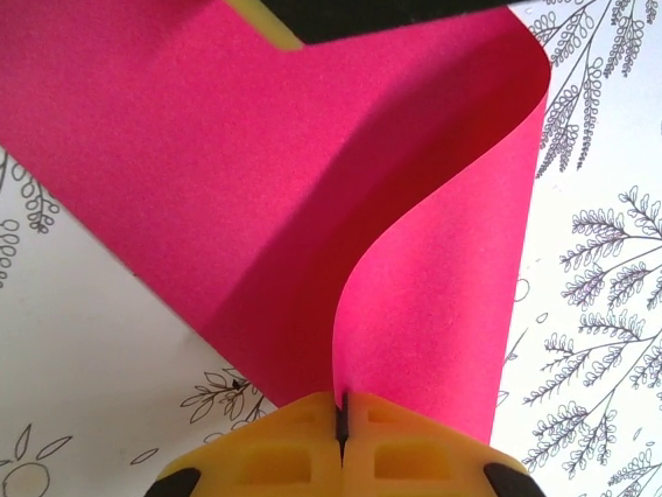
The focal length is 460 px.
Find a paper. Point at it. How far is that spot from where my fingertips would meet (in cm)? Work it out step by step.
Where the fingertips would meet: pixel (342, 415), depth ≈ 9.4 cm
Paper: pixel (240, 169), depth ≈ 9.1 cm
Forward = object depth - fingertip depth = 9.1 - 9.4 = -0.3 cm
Right of the fingertips ≈ -2.1 cm
Down from the fingertips ≈ -5.0 cm
Distance = √(forward² + right² + down²) = √((-0.3)² + (-2.1)² + (-5.0)²) = 5.4 cm
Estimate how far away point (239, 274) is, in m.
0.094
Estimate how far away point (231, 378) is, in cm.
9.8
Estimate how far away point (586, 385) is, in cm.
13.4
